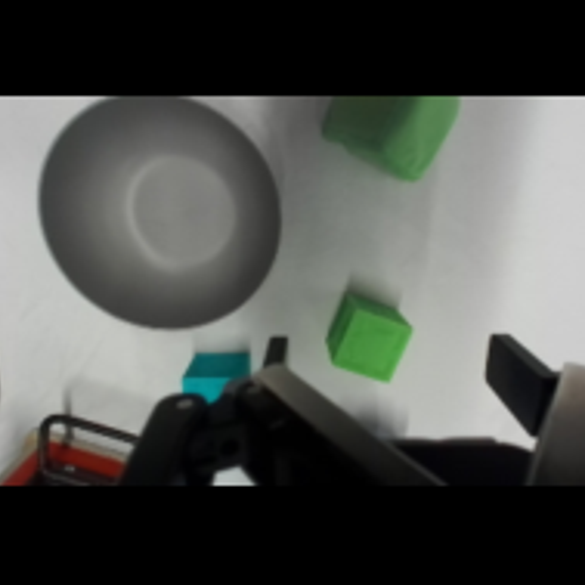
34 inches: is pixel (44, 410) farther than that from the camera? no
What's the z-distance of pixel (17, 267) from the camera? In this image, the depth of pixel (17, 267) is roughly 14.0 inches.
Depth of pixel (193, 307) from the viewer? Looking through the camera, pixel (193, 307) is about 12.8 inches away.
